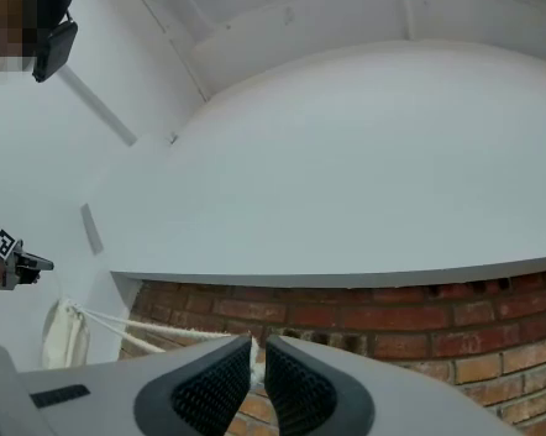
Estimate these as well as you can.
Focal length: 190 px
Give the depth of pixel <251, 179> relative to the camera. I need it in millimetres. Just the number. 517
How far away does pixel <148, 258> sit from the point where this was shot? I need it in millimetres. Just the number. 517
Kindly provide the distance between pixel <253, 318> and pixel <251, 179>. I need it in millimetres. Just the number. 373
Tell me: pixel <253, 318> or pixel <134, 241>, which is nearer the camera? pixel <253, 318>
